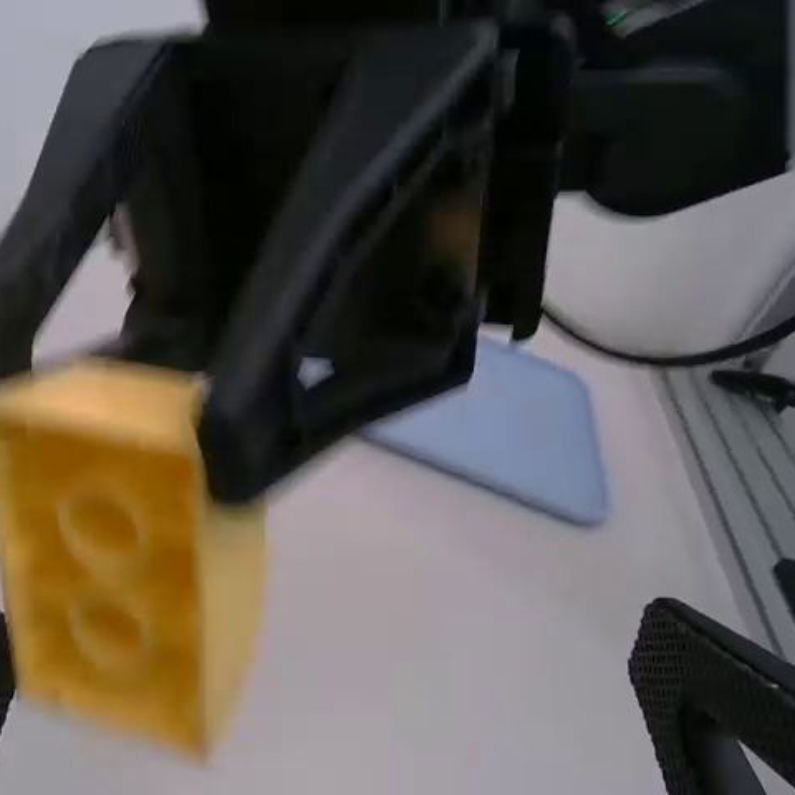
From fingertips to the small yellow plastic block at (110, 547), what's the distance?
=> Approx. 36 millimeters.
